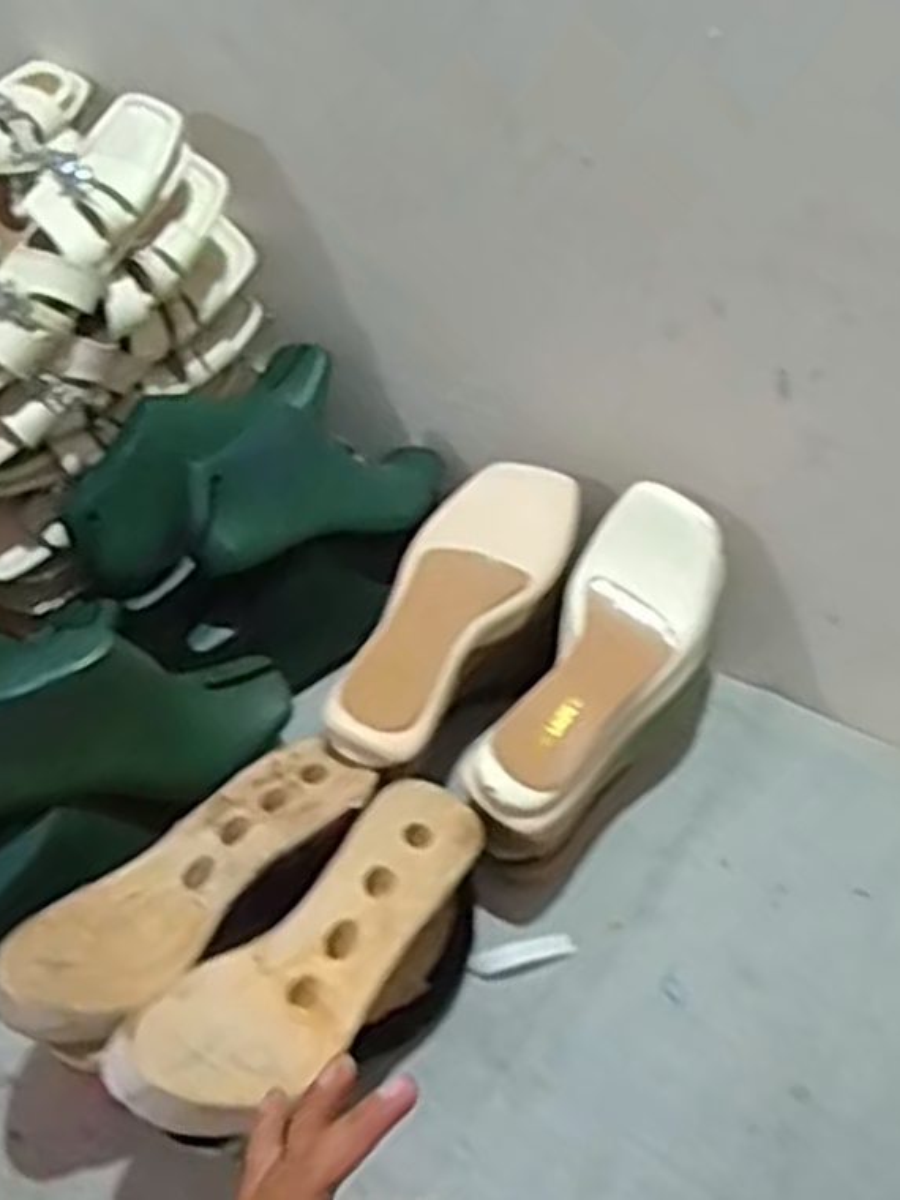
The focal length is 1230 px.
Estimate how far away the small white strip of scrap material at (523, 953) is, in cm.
70.7
